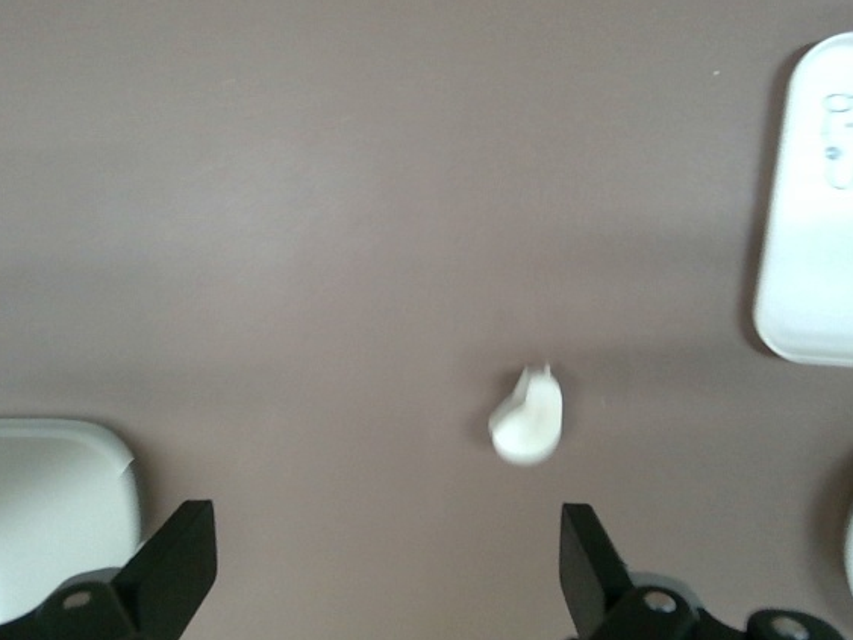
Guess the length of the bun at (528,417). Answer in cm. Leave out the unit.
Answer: 6.9
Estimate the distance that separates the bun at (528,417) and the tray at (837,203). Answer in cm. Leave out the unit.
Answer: 26.3
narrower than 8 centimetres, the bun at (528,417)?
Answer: Yes.
